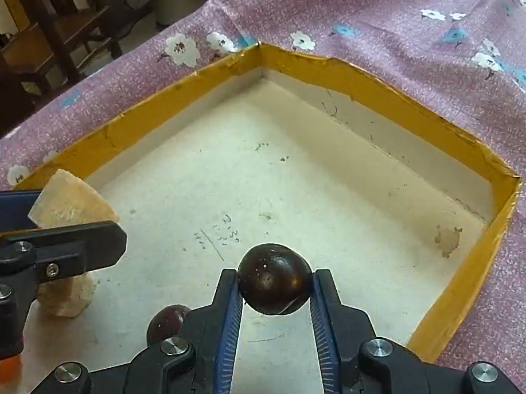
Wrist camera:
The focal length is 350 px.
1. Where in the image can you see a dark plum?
(275,277)
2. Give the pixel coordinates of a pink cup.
This image doesn't seem to have a pink cup in it.
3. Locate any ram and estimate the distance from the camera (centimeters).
I can't see the ram here.
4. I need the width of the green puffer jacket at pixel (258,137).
This photo doesn't show any green puffer jacket.
